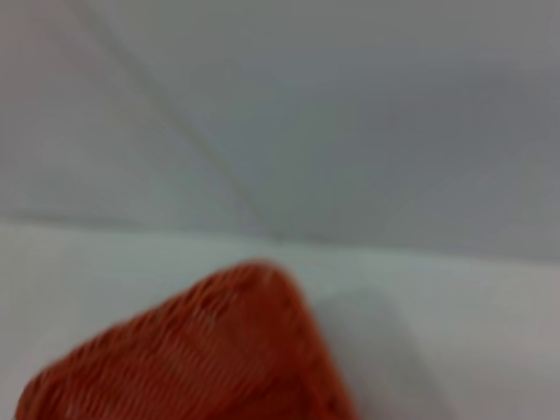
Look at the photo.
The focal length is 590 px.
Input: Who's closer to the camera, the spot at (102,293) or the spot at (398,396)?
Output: The spot at (398,396)
